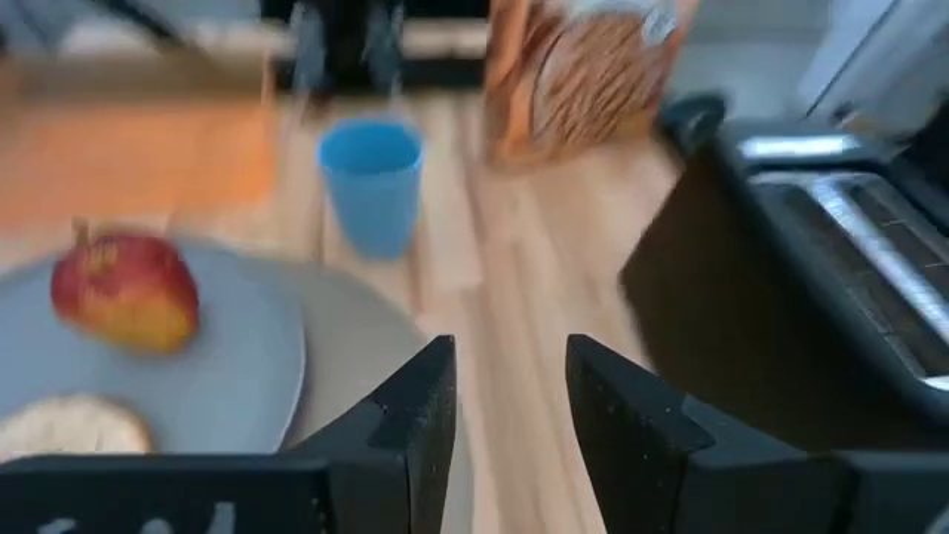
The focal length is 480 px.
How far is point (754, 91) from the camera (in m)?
2.366
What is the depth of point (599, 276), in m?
0.420
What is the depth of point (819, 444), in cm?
24.1
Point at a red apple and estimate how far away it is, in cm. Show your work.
Pixel: (123, 294)
Opposite edges: (116, 343), (138, 234)
Size in the image = √((138 − 116)² + (343 − 234)²) = 111 px
True size ≈ 7.0 cm
Distance = focal length × true size / size in the image = 480 × 7.0 / 111 = 30.3 cm
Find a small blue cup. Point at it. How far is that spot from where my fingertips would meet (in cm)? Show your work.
Where the fingertips would meet: pixel (518, 352), depth ≈ 10.9 cm
Small blue cup: pixel (371, 147), depth ≈ 38.5 cm
Forward = object depth − fingertip depth = 38.5 − 10.9 = 27.6 cm
Right of the fingertips ≈ -9.1 cm
Down from the fingertips ≈ -11.6 cm
Total distance = √(forward² + right² + down²) = √(27.6² + (-9.1)² + (-11.6)²) = 31.3 cm
